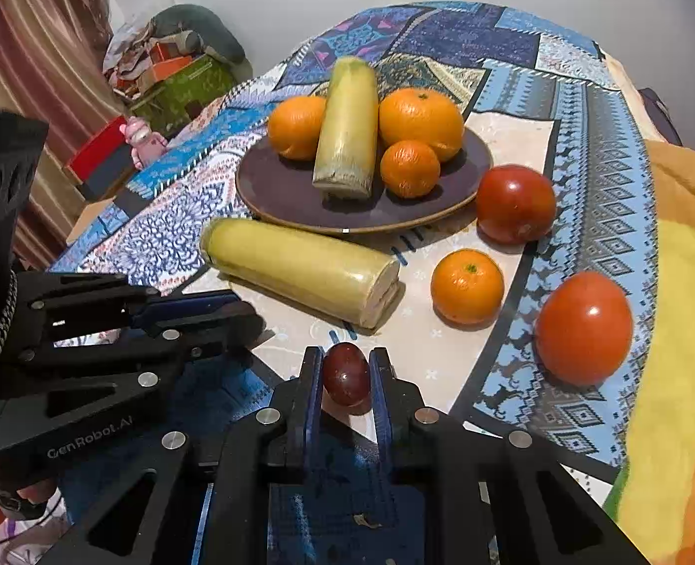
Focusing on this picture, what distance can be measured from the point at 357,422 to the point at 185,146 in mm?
414

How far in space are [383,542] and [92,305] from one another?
158 mm

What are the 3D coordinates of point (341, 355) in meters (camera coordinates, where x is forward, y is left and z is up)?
(0.117, 0.002, -0.028)

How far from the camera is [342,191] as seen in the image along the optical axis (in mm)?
183

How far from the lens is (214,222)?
16.8 cm

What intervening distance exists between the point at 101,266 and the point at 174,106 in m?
1.376

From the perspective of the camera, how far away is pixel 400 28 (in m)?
0.375

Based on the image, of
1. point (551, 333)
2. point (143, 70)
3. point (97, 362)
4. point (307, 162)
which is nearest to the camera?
point (97, 362)

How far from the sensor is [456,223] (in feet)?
0.585

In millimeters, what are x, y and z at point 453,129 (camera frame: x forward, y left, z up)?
(185, -73, 105)

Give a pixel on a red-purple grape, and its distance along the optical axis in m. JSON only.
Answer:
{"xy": [345, 374], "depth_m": 0.112}

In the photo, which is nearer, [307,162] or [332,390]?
[332,390]

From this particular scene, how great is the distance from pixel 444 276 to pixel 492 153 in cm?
14.6

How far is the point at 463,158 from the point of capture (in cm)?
20.8

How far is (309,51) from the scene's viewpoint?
17.68 inches

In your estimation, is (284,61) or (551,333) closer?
(551,333)

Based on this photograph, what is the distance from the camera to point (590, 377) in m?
0.093

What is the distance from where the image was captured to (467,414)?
0.111 m
